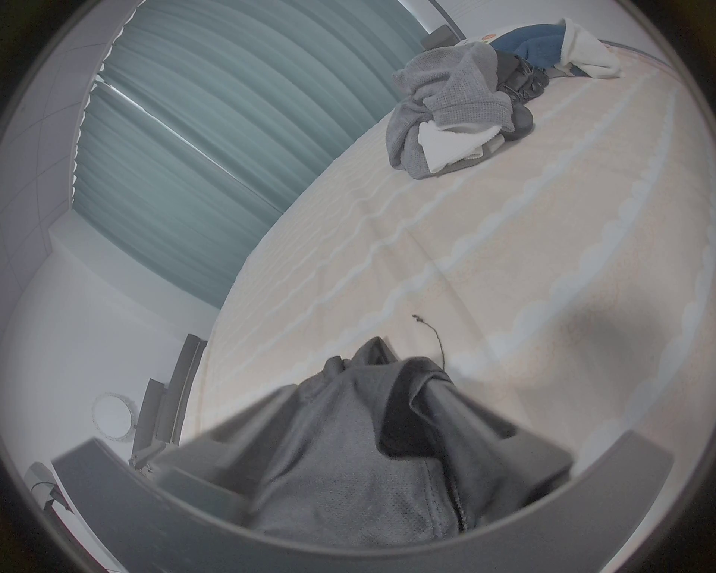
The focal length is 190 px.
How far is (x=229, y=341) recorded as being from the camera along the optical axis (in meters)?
0.496

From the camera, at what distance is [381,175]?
0.333 metres

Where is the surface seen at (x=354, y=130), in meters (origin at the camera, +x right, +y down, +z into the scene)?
(-0.021, -1.069, 1.099)

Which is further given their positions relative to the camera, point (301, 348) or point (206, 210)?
point (206, 210)

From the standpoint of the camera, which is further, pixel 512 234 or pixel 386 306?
pixel 386 306

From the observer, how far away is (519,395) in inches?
2.88

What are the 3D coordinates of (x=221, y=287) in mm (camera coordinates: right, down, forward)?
(-1560, 2, 1937)

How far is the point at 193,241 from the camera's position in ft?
4.848

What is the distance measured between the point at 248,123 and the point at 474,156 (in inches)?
59.45

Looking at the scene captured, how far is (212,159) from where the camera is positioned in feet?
3.446

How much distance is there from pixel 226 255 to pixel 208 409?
5.514 ft

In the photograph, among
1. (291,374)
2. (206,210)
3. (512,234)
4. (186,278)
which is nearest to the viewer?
(512,234)

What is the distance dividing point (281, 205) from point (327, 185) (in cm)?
96.4

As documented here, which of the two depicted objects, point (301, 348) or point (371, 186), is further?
point (371, 186)

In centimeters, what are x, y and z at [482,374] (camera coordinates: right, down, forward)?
(7.0, 4.9, 9.2)

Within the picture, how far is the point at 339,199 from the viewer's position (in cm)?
43.5

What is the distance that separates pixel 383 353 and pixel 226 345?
580mm

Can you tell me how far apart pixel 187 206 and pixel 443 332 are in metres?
2.013

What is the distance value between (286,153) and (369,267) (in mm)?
1408

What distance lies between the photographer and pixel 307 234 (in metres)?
0.465

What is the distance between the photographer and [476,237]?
0.138m

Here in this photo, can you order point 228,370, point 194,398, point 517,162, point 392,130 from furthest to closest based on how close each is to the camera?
point 194,398 > point 228,370 > point 392,130 > point 517,162

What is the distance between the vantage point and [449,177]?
0.650ft
